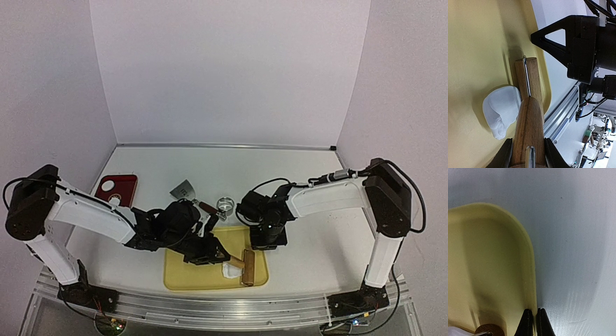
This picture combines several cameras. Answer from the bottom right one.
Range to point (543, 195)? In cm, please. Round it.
7cm.

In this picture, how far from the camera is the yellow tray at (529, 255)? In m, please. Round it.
0.08m.

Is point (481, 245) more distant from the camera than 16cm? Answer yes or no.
No.

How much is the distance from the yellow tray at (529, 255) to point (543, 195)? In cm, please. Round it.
4cm.

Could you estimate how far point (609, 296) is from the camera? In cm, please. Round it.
9cm.

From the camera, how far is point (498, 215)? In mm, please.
76mm.

